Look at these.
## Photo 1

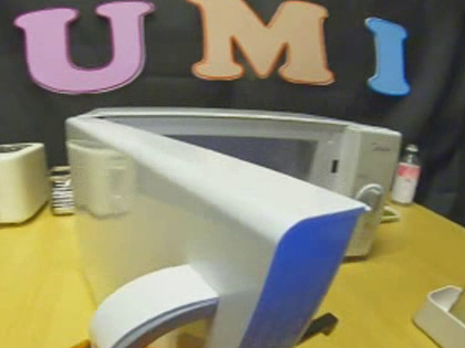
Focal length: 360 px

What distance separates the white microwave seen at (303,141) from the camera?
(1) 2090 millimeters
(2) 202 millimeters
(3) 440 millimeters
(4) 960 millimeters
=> 3
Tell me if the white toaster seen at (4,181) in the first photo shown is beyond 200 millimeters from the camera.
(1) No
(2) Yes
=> 2
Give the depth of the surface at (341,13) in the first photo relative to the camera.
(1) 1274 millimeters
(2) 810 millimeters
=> 2
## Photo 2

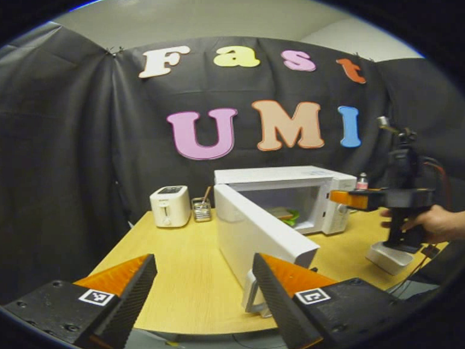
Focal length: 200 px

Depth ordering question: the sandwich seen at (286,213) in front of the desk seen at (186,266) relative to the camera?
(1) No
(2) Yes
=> 1
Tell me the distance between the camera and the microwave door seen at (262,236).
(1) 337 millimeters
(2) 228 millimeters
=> 2
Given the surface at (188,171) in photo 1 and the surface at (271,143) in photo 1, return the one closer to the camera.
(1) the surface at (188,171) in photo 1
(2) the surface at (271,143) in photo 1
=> 1
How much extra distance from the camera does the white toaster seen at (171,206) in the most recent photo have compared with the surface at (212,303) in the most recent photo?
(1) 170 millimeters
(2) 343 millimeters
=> 2
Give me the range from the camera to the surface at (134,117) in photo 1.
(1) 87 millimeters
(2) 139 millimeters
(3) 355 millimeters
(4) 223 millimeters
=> 3
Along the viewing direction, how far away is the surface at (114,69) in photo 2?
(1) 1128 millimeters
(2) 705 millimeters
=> 2
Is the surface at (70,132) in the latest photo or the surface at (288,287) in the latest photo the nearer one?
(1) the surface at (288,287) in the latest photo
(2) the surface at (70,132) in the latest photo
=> 1
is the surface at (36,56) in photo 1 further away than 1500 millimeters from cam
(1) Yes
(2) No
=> 2
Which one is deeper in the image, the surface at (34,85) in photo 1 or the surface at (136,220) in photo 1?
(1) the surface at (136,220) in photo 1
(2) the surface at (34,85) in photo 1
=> 2
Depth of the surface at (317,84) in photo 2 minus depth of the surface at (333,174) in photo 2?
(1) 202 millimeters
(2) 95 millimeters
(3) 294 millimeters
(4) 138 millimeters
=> 3
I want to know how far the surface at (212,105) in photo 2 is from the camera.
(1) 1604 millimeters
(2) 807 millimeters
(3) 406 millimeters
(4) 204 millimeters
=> 2
